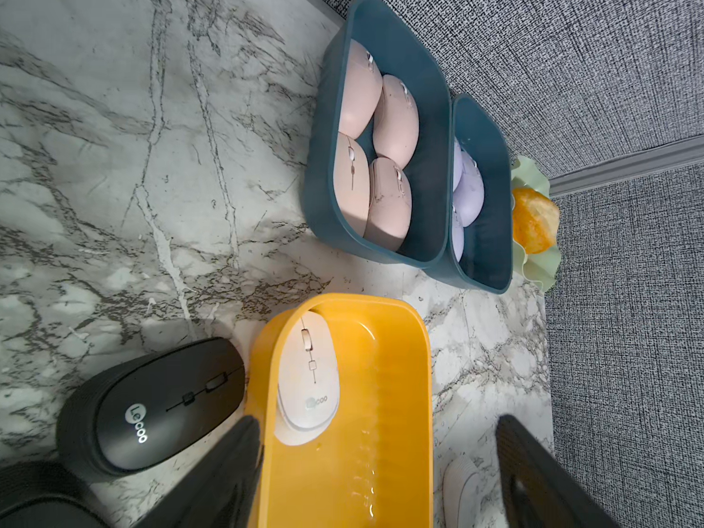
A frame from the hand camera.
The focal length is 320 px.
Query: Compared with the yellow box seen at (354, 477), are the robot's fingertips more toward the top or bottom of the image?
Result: top
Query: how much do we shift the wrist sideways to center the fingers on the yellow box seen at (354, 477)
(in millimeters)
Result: left: 17 millimeters
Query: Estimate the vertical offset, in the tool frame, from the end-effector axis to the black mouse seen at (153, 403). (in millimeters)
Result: down: 65 millimeters
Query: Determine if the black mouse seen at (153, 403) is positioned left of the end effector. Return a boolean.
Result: true
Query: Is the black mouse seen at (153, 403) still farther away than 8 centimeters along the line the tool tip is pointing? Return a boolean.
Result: false
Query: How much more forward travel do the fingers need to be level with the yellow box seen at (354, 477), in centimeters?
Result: 11.4 centimeters
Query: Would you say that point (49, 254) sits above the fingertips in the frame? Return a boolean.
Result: true
